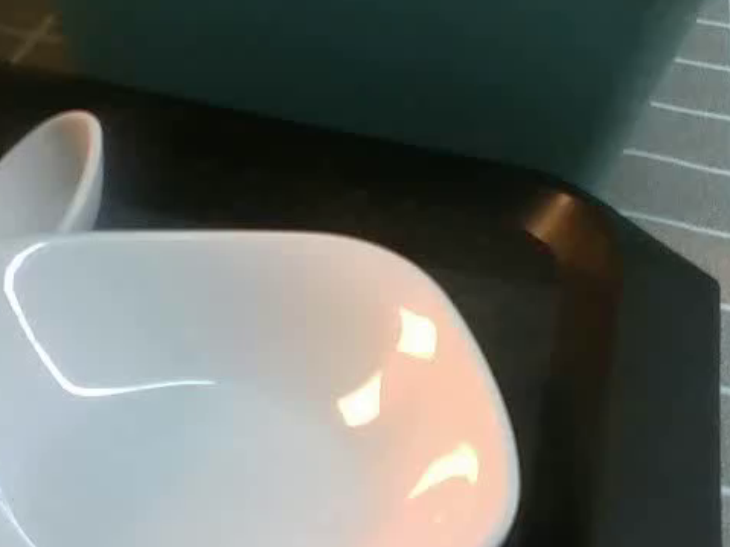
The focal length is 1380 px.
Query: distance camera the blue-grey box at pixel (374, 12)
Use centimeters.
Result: 41.0cm
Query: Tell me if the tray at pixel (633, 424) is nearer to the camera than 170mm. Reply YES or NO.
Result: NO
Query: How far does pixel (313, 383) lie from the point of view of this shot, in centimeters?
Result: 33.6cm
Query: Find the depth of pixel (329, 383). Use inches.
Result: 13.2in
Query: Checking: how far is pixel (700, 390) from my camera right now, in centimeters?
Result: 32.3cm
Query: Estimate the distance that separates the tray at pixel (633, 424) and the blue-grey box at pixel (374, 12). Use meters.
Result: 0.159m
